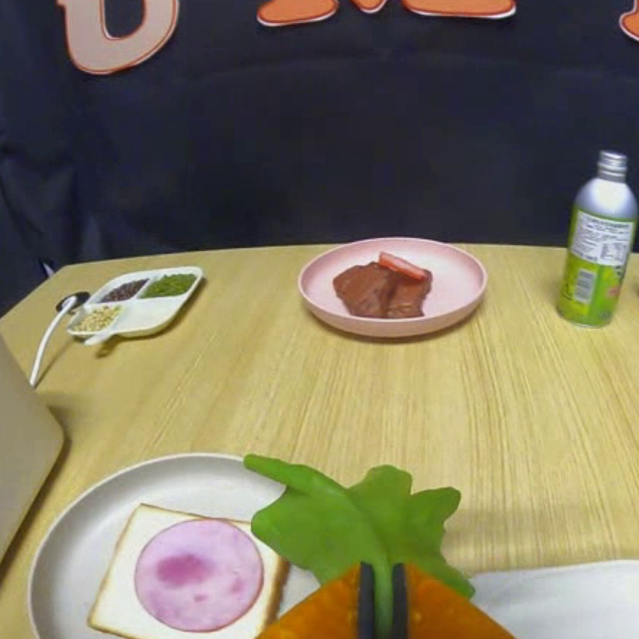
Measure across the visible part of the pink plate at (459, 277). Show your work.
Actual span ≈ 21.3 cm
Edges: (299, 287), (485, 287)
Apparent span = 485 - 299 = 186 px
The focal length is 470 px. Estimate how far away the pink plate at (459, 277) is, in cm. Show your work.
Depth = focal length · actual span / apparent span = 470 · 21.3 / 186 = 53.8 cm
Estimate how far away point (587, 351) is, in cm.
43.7
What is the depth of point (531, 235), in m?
0.711
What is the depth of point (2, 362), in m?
0.266
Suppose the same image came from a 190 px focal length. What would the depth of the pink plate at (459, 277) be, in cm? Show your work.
Depth = focal length · actual span / apparent span = 190 · 21.3 / 186 = 21.8 cm
